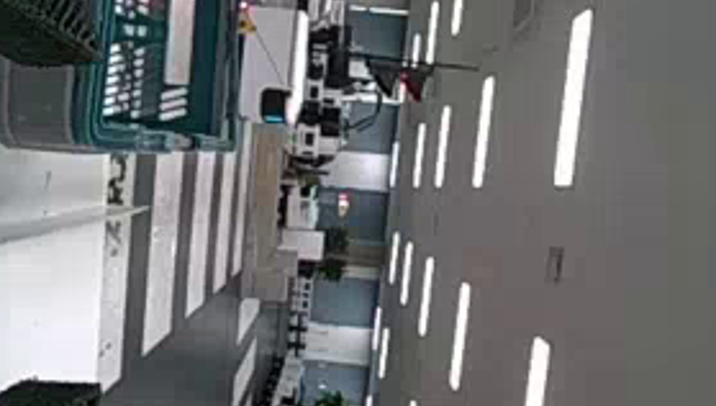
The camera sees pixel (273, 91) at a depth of 3.6m.
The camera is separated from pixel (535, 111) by 5.1m.
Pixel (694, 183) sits 2.8m from the camera.
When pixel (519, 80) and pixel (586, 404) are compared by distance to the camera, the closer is pixel (586, 404).
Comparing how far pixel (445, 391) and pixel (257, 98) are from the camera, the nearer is pixel (257, 98).
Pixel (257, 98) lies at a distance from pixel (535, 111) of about 2.6m.
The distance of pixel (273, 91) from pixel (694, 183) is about 2.4m.
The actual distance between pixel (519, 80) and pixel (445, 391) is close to 3.9m.
